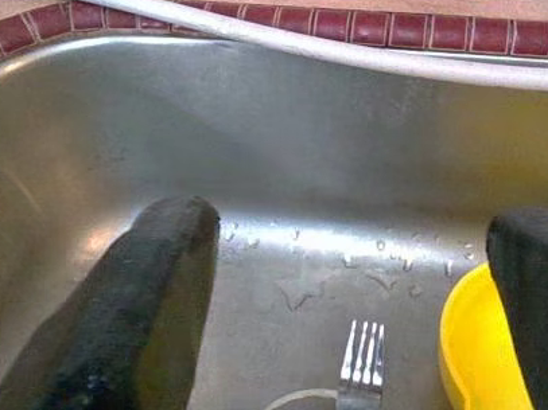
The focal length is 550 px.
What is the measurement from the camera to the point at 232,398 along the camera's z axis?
0.305 m

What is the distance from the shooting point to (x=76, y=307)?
0.065 meters

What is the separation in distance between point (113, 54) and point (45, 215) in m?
0.104

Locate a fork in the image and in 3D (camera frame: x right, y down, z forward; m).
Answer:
(360, 374), at (0.049, 0.096, 0.303)

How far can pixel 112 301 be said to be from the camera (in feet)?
0.212

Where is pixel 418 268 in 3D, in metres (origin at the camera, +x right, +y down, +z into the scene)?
(0.089, 0.039, 0.329)

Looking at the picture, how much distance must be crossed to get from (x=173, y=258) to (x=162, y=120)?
0.243m

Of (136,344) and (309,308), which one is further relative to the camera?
(309,308)

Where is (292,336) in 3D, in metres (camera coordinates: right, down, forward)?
(0.011, 0.079, 0.323)

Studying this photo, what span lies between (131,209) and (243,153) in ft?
0.277

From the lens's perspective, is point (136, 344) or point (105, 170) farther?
point (105, 170)

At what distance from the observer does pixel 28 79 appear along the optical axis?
277 millimetres

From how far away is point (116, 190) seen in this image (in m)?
0.332

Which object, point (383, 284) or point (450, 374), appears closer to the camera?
point (450, 374)

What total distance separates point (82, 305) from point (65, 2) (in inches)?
10.76

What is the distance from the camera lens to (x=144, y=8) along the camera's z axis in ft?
0.899

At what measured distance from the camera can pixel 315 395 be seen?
30.1cm

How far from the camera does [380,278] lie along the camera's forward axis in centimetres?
33.3
